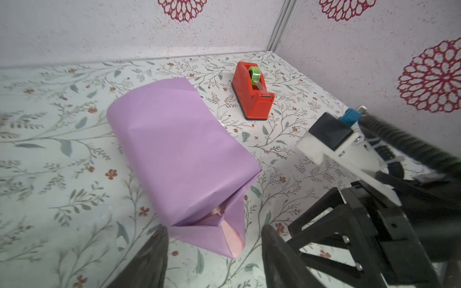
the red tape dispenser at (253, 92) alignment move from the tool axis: Right 9.4 centimetres; up 1.4 centimetres.
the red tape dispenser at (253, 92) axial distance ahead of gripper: 34.0 centimetres.
